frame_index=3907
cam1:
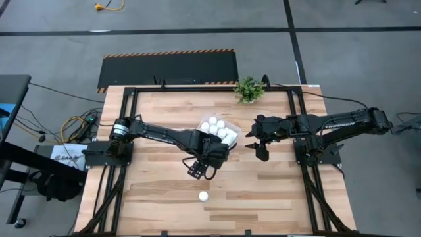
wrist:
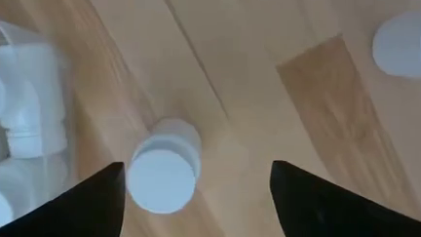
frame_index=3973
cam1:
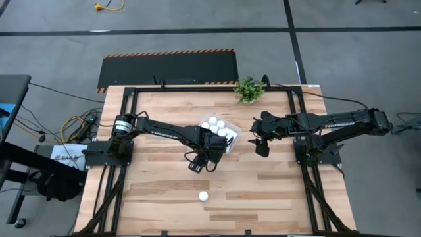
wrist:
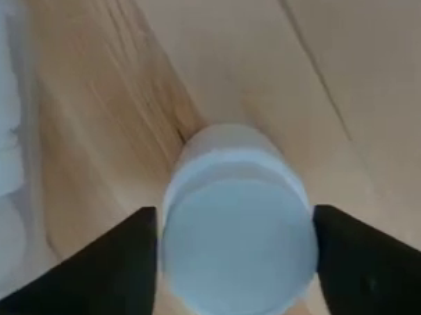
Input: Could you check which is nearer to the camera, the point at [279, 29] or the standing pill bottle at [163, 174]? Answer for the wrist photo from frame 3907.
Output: The standing pill bottle at [163, 174].
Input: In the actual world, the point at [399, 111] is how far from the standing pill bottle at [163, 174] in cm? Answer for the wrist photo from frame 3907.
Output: 16.7 cm.
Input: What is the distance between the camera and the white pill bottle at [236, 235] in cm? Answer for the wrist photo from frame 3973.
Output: 10.0 cm.
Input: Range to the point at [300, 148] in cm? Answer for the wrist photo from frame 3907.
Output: 23.0 cm.
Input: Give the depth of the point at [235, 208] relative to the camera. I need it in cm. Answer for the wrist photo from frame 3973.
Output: 9.9 cm.
